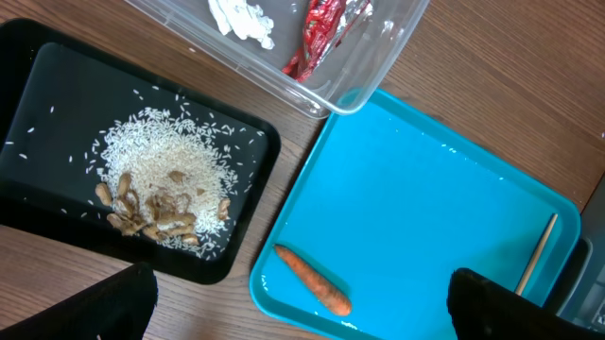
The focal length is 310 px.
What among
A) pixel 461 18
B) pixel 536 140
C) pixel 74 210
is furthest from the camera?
pixel 536 140

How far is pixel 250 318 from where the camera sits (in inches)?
15.14

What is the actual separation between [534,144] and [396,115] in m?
0.218

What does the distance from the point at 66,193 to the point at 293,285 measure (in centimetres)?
27.7

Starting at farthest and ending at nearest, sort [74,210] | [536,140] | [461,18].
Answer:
[536,140]
[461,18]
[74,210]

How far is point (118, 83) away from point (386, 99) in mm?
296

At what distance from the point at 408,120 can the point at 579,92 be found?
0.269 meters

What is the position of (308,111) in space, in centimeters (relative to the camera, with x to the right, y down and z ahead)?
(0.6, -6.9, 36.0)

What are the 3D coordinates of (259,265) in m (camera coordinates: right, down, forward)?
(-0.052, 0.113, 0.364)

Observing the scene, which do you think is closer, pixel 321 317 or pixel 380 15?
pixel 380 15

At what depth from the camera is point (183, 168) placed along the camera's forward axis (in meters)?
0.340

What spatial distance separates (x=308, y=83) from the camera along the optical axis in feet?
1.147

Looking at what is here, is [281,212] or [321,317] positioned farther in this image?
[321,317]

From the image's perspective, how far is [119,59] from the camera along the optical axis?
315mm

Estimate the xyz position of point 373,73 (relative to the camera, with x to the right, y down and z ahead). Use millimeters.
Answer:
(64, -88, 277)

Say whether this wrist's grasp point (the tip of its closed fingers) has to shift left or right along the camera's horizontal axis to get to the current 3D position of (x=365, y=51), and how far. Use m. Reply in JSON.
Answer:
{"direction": "right", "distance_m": 0.074}

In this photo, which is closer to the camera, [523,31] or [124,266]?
[124,266]

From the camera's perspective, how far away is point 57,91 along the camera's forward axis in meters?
0.312

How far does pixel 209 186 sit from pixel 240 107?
97 mm

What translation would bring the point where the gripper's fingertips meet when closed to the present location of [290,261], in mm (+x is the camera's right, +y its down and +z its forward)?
(-14, 75, 276)

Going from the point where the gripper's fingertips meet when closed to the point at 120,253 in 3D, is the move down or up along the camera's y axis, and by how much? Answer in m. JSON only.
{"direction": "down", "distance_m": 0.053}

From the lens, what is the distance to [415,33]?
0.377m

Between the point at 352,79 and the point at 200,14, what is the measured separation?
17.9 centimetres

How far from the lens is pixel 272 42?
0.324 m

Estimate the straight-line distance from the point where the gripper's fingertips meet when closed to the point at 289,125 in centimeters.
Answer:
28.2

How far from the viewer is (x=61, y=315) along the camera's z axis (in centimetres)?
6.1

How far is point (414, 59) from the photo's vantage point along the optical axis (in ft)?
1.250
